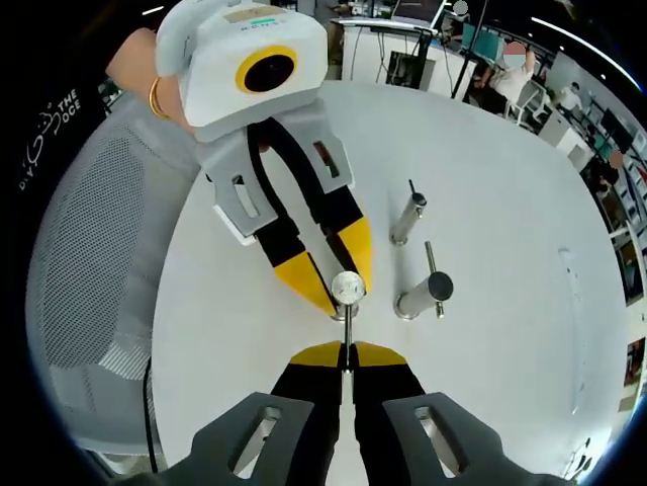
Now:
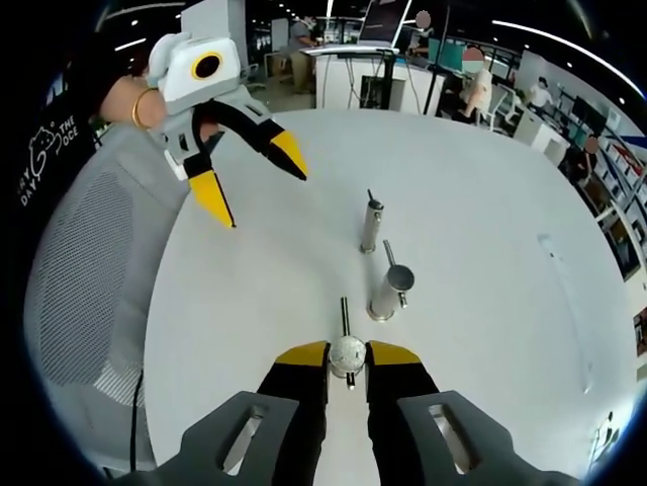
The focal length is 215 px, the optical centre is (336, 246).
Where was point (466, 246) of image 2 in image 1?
[494, 249]
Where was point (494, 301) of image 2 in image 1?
[513, 310]
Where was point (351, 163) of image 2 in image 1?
[384, 142]
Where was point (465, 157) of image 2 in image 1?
[498, 152]
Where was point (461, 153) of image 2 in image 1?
[495, 147]
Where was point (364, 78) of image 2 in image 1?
[393, 53]
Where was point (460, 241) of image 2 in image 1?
[489, 243]
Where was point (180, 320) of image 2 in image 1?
[191, 301]
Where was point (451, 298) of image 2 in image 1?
[474, 302]
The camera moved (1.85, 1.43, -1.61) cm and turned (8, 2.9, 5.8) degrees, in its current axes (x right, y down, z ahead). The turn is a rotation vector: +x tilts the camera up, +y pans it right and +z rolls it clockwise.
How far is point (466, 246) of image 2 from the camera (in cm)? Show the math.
In image 1: (494, 249)
Lens distortion: too large to triangulate
Estimated depth ≈ 22.9 cm
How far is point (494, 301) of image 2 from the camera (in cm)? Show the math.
In image 1: (513, 310)
Lens distortion: too large to triangulate
Estimated depth ≈ 18.7 cm
